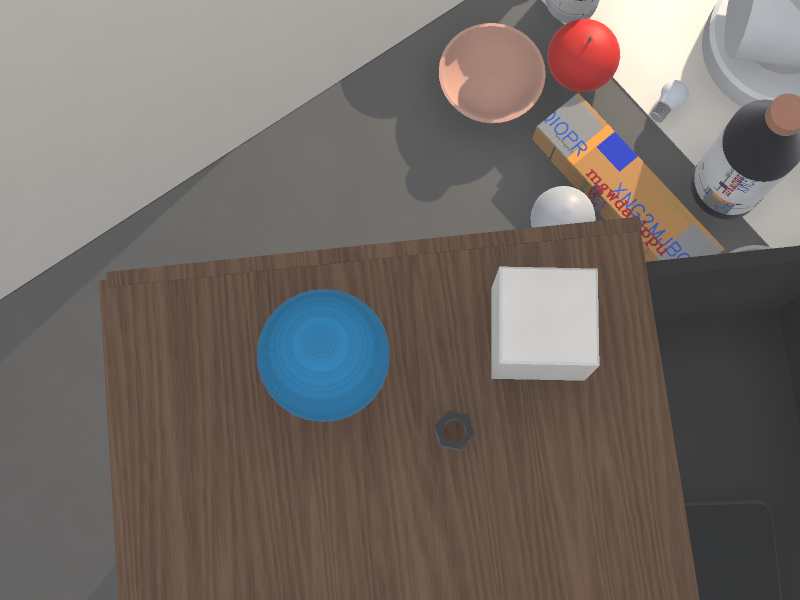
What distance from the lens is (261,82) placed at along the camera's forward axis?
1835mm

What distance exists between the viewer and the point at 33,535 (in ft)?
3.468

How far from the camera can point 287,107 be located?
1.982m

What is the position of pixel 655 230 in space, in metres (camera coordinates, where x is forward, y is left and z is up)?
(1.086, -0.224, 0.061)

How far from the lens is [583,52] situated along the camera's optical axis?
43.19 inches

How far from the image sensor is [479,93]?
114.7 cm

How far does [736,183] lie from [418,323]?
1.799ft

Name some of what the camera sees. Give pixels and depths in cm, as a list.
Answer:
- nut [459,419]: 55.8 cm
- box [620,182]: 109.6 cm

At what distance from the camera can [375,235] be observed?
1120 mm

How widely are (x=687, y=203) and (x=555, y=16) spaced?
8.50 inches

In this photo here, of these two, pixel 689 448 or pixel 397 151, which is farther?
pixel 397 151

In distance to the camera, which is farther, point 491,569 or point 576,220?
point 576,220

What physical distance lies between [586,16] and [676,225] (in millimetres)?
223

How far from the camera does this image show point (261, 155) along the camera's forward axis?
3.725ft

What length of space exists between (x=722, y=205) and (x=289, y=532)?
662 millimetres

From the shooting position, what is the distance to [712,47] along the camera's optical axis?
1129 millimetres

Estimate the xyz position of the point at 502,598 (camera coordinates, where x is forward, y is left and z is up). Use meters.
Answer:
(0.550, -0.045, -0.132)

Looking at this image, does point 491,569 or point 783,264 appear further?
point 783,264
